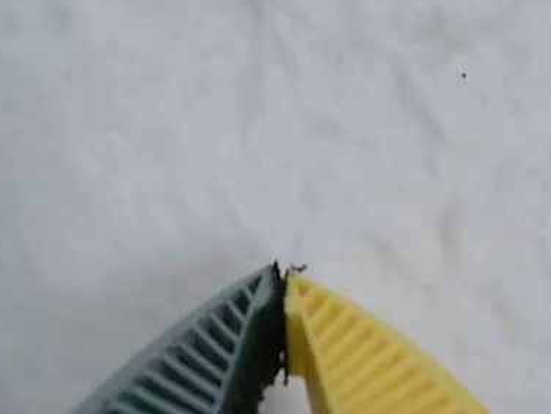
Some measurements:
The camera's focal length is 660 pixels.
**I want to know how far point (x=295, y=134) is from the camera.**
roughly 14.6 centimetres

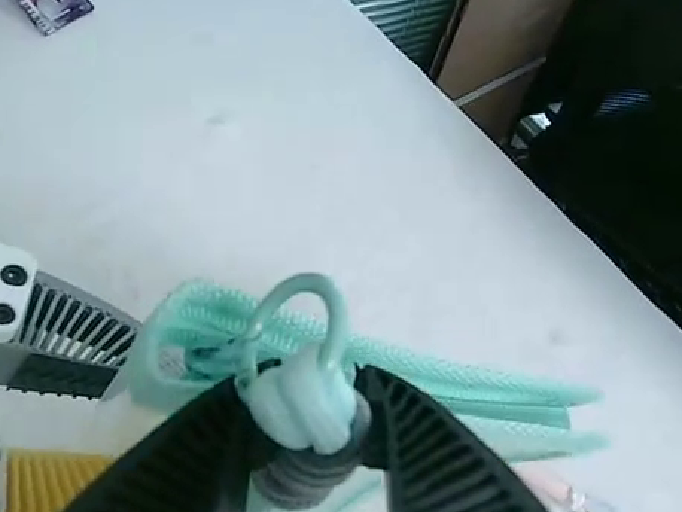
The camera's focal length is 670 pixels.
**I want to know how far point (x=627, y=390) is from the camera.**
roughly 44.9 centimetres

